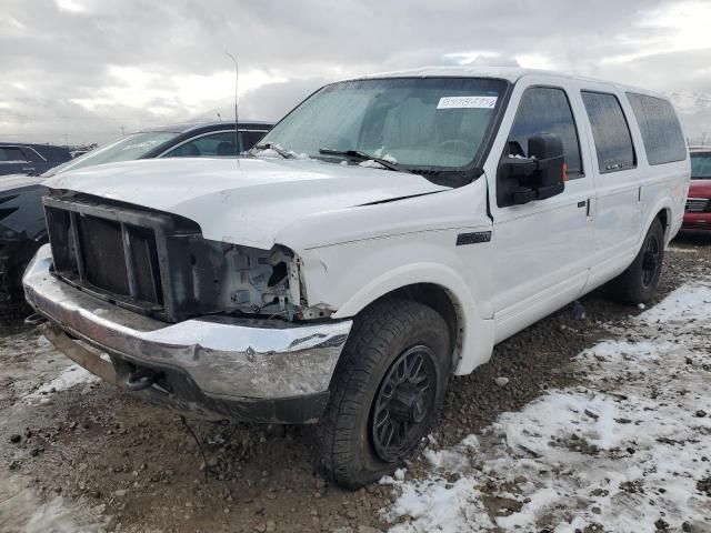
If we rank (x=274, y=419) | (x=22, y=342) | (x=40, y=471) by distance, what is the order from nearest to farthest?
(x=274, y=419), (x=40, y=471), (x=22, y=342)

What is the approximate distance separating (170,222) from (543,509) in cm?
206

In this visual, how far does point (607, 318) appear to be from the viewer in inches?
210

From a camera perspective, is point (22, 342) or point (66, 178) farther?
point (22, 342)

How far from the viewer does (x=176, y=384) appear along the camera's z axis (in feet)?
7.29

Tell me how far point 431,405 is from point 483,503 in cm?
54

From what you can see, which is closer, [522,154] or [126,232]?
[126,232]

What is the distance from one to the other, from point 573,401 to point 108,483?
2.73m

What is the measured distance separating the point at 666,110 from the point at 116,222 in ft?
17.8

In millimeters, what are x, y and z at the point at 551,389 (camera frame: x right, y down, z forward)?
(1315, 823, 3807)

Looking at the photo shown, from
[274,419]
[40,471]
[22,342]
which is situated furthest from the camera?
[22,342]

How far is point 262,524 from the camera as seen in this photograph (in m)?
2.48

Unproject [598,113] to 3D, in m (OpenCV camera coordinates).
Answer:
(1.81, -1.14, 4.24)

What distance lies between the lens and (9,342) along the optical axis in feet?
15.0

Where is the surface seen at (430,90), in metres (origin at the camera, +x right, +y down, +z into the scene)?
(0.46, -1.07, 3.45)

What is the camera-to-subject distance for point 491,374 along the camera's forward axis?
401 cm

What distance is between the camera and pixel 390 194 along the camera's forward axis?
2.59 metres

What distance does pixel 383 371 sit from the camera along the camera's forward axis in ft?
8.24

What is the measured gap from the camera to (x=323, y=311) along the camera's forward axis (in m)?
2.24

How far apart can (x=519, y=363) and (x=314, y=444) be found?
2.05m

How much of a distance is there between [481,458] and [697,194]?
8.32 meters

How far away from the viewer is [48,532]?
2.42 meters

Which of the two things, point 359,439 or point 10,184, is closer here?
point 359,439
